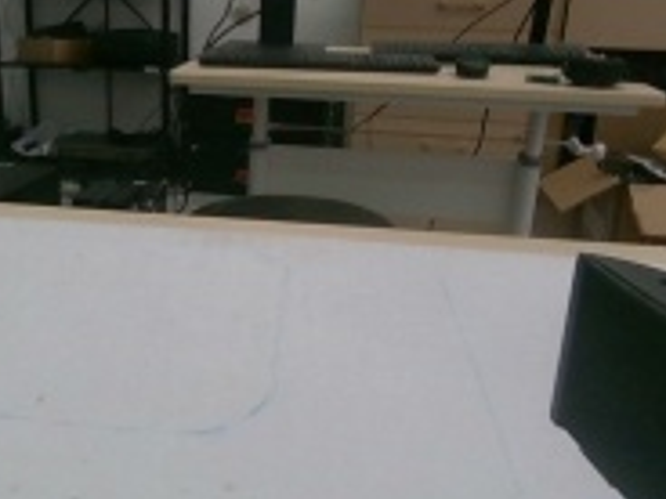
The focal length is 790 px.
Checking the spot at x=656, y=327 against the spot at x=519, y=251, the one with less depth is the spot at x=656, y=327.
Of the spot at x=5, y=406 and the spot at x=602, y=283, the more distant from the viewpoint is the spot at x=5, y=406.
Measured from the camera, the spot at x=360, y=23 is 2506 mm away.
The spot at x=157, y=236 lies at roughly 409 mm from the camera.
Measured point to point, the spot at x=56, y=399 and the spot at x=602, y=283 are 197 mm apart.
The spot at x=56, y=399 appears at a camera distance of 247 mm.
